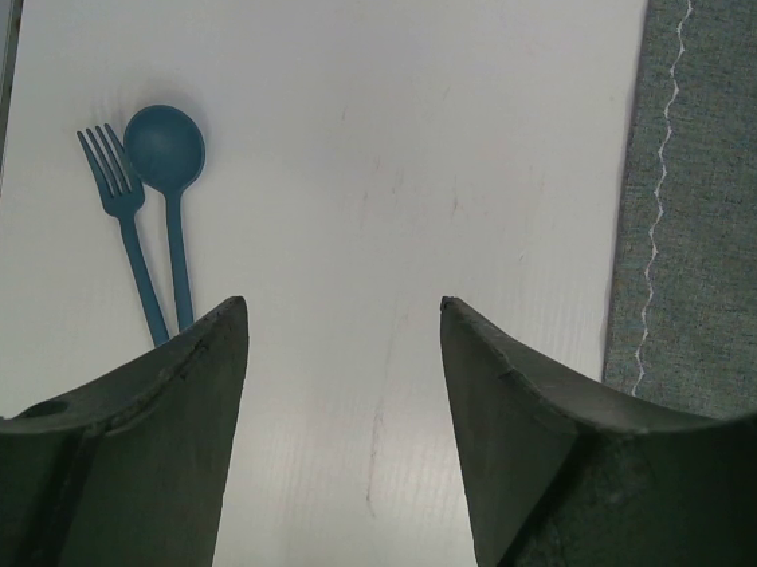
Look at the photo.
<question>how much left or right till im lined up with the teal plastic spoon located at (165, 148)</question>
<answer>Left by 9.2cm</answer>
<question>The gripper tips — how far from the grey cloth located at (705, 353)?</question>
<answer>25.2cm</answer>
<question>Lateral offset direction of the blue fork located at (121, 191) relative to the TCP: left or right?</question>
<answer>Left</answer>
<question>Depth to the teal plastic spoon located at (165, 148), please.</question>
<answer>26.9cm</answer>
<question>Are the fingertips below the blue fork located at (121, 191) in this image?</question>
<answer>Yes</answer>
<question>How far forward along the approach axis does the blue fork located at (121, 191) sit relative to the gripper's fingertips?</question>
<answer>12.3cm</answer>
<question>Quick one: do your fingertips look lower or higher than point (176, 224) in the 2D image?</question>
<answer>Lower</answer>
